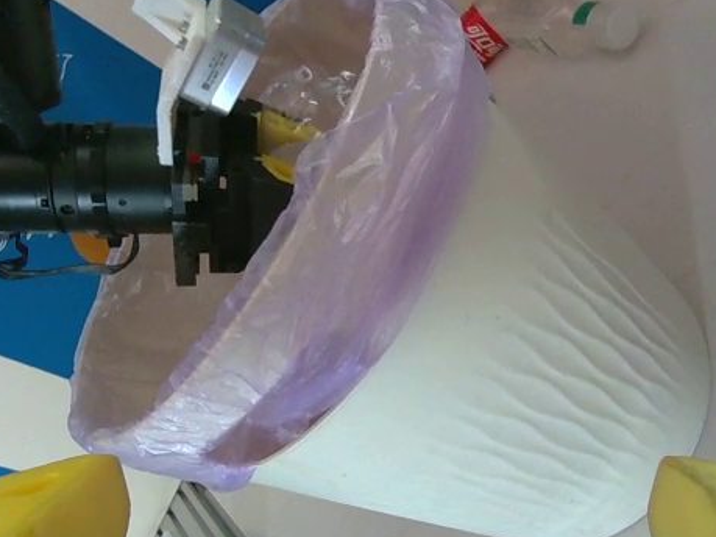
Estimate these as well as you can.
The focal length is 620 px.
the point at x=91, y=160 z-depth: 29 cm
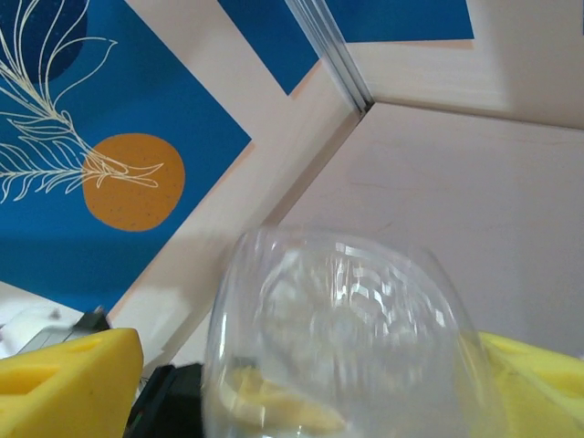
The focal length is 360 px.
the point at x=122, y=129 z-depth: 53 cm
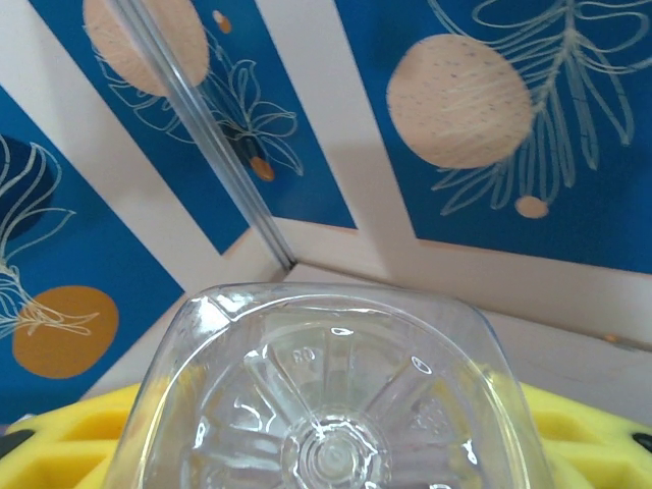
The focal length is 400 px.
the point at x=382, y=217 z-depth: 69 cm
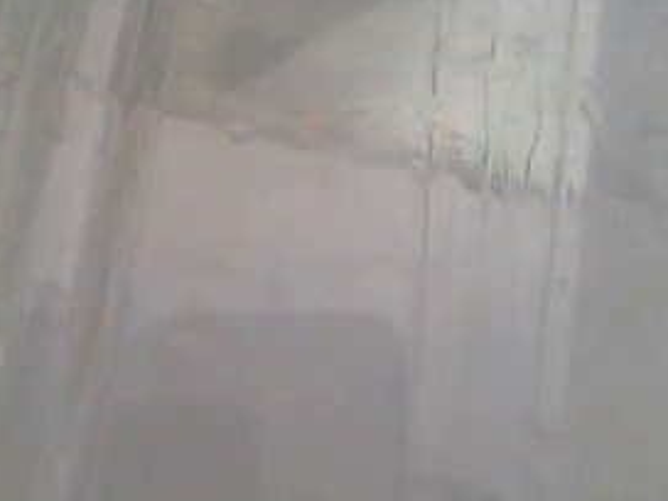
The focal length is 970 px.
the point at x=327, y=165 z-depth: 23 cm
